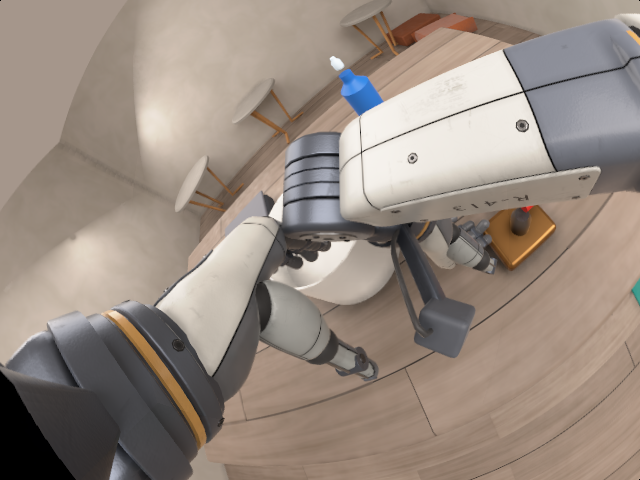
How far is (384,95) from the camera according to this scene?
1.830 ft

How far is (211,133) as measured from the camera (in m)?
2.493

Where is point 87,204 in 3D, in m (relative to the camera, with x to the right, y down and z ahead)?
(-2.549, -0.389, 1.741)

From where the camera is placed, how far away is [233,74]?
6.781 feet

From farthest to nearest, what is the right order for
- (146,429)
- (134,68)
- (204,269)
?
1. (134,68)
2. (204,269)
3. (146,429)

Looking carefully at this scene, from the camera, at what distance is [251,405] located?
1.478ft

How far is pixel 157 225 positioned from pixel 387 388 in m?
3.105

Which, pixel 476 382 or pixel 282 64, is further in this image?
pixel 282 64

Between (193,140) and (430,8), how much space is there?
11.410 ft

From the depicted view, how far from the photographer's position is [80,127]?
1.631 metres

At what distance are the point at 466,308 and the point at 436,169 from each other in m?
0.074

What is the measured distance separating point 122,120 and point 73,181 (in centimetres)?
91.8

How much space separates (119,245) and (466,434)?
3.113 meters

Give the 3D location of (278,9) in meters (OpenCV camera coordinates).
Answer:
(-0.428, -2.375, 1.644)

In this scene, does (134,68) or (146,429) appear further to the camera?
(134,68)

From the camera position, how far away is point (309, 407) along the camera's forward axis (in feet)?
1.211

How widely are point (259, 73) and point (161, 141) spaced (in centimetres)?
141.2

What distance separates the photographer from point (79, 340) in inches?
1.29

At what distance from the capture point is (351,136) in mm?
103

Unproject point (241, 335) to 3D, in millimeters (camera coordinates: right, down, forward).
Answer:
(-27, 32, 74)

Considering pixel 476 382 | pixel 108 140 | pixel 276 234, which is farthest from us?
pixel 108 140

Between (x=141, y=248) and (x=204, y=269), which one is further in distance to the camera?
(x=141, y=248)

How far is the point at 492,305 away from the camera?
0.262m
